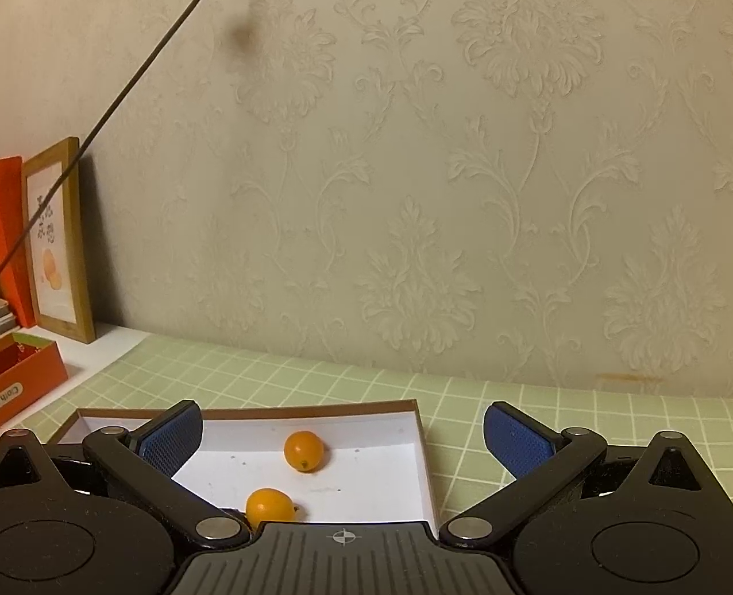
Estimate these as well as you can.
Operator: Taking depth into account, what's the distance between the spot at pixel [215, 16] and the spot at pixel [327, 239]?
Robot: About 0.314 m, straight-line.
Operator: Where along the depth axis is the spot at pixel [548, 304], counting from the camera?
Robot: 0.397 m, roughly.
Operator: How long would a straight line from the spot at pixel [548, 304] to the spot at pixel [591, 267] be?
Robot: Straight line: 0.057 m.
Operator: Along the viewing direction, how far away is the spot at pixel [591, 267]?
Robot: I'd say 0.368 m.
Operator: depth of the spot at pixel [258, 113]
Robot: Roughly 0.445 m from the viewpoint.
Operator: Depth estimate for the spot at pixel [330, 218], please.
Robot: It's roughly 0.458 m from the lens.
